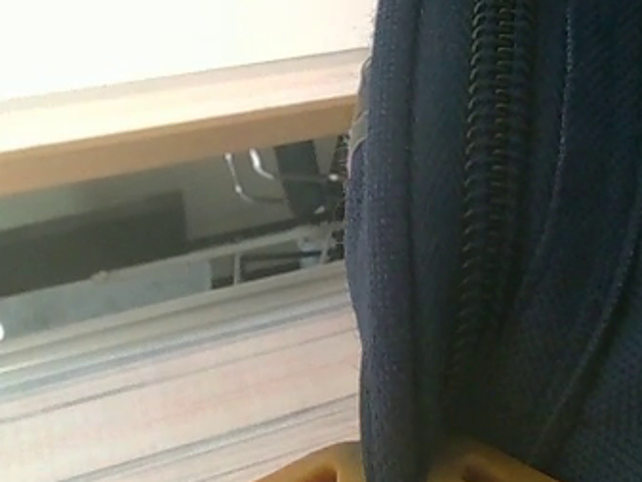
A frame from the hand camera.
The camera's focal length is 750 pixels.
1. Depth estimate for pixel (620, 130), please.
~7.8 centimeters
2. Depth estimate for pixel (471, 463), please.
~8.4 centimeters
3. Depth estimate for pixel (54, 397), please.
~74.0 centimeters
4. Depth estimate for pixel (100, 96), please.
~52.6 centimeters
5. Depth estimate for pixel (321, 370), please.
~77.0 centimeters
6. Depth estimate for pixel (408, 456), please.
~7.9 centimeters
